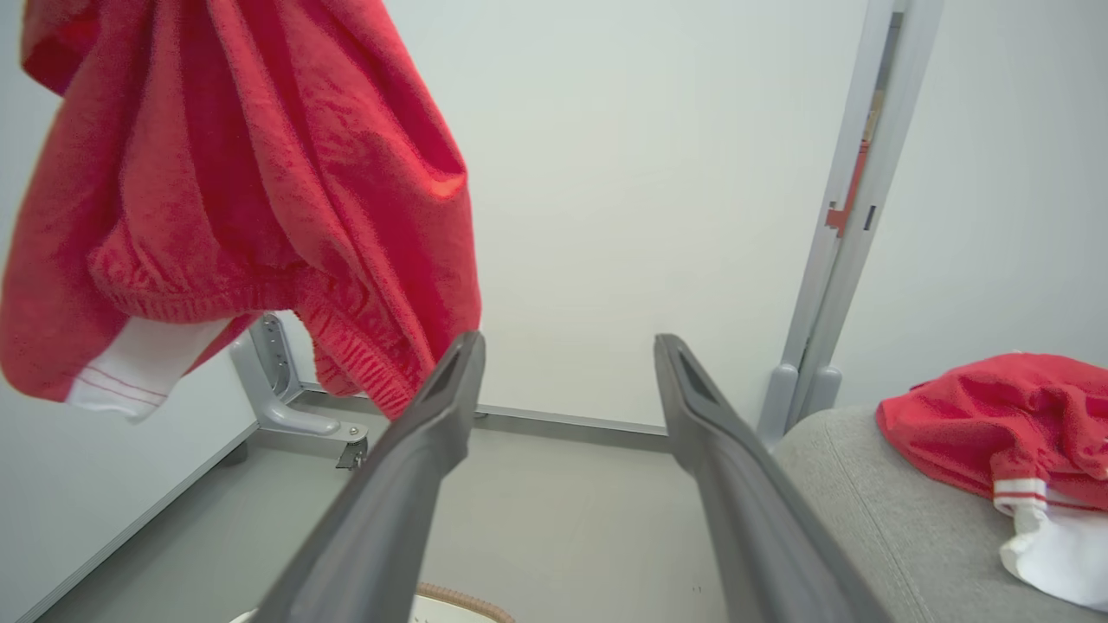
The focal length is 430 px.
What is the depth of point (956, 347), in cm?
63.4
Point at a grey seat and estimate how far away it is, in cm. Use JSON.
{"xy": [921, 533], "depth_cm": 29.4}
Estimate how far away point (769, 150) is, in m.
0.584
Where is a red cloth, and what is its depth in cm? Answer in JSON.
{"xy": [998, 422], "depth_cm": 27.8}
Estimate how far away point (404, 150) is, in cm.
15.4
